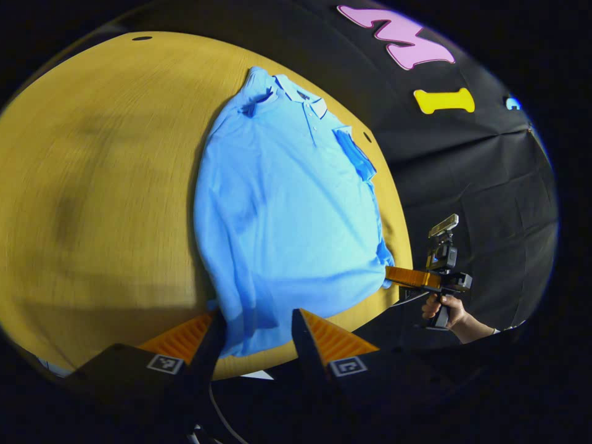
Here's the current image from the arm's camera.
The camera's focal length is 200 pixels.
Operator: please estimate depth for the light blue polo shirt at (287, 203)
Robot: Approximately 0.220 m.
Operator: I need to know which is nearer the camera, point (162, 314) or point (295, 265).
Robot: Point (162, 314).
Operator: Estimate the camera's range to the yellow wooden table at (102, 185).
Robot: Approximately 0.089 m.
